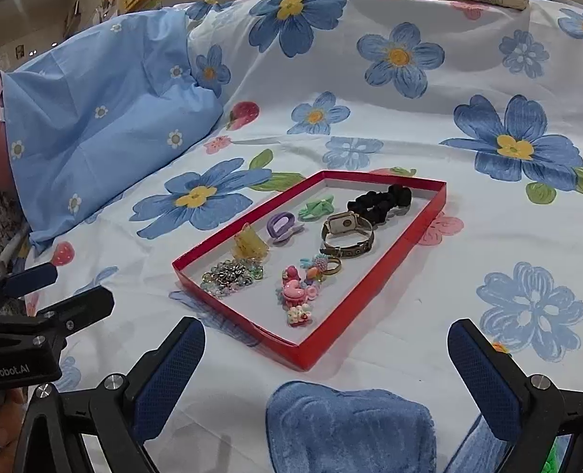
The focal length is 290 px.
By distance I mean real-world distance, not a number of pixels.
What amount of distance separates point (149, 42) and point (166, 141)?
0.436 metres

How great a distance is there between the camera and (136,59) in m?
0.743

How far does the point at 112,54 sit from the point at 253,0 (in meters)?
0.478

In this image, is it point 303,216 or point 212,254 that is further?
point 303,216

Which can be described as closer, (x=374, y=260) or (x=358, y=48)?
(x=374, y=260)

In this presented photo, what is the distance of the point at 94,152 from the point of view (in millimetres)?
601

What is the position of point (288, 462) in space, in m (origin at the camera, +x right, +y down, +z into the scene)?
(-0.006, 0.129, 0.131)

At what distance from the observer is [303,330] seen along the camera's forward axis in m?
0.227

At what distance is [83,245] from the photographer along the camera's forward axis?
460mm

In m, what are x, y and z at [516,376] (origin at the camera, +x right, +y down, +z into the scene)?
(0.064, 0.041, 0.059)

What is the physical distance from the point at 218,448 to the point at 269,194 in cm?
39.0

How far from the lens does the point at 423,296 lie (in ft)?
0.744

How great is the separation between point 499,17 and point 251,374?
0.708m

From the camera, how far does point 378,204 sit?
33.5cm

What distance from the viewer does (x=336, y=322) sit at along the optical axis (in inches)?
8.09

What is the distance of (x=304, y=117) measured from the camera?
63.9 centimetres

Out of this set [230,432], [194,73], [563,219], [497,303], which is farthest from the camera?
[194,73]

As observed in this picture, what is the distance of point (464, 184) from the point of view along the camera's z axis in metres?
0.356

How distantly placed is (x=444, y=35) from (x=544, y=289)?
1.727 feet

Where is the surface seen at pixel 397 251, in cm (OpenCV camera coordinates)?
(9.8, 1.4, 25.8)

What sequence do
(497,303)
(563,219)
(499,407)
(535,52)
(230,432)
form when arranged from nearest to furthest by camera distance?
(499,407) < (230,432) < (497,303) < (563,219) < (535,52)

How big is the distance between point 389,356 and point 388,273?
8.7 cm
